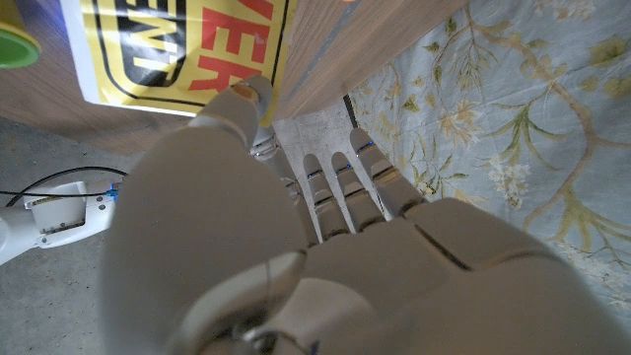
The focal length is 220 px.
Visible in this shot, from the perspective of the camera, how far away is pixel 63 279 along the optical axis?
61.9cm

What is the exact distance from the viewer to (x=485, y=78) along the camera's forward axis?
0.411m

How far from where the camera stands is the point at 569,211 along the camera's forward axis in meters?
0.350

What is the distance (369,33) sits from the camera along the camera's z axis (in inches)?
15.54

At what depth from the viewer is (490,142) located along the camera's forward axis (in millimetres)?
440

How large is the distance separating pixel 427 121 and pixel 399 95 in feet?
0.354

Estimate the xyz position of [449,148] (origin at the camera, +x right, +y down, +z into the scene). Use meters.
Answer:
(0.330, -0.076, 0.524)

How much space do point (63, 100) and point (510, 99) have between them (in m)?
0.697

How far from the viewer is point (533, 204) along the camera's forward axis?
39.7cm

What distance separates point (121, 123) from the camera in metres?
0.425

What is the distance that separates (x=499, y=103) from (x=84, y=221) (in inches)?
28.43

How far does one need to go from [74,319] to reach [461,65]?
1.155m

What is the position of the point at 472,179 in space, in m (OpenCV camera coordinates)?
(0.368, -0.006, 0.498)

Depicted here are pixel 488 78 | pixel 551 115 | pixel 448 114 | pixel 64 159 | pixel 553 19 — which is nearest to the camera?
pixel 553 19

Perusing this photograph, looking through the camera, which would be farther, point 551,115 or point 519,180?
point 519,180

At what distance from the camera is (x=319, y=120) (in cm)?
89.7

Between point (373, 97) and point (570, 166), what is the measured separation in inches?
18.93

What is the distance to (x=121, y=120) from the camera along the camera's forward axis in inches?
16.25

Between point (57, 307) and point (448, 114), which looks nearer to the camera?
point (448, 114)

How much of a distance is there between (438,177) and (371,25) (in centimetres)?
39.2

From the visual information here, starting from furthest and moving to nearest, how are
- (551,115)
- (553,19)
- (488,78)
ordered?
(488,78) > (551,115) > (553,19)

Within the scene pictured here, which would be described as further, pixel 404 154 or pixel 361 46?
pixel 404 154

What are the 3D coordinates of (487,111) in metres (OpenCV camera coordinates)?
(0.343, -0.127, 0.426)
